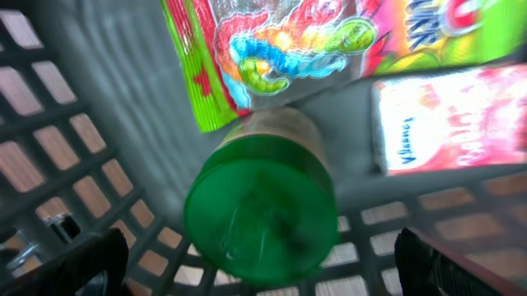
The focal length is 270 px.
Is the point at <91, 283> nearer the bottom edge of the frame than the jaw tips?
Yes.
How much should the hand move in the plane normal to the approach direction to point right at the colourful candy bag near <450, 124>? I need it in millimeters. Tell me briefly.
Go 98mm right and 23mm up.
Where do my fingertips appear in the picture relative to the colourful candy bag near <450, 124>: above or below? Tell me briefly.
The fingertips appear below the colourful candy bag near <450, 124> in the picture.
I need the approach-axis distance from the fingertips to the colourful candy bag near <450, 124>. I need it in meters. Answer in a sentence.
Projected onto the approach axis, the distance from the fingertips to the colourful candy bag near <450, 124> comes to 0.058m.
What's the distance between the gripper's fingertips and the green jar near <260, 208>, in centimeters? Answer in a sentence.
The distance from the fingertips to the green jar near <260, 208> is 1.5cm.
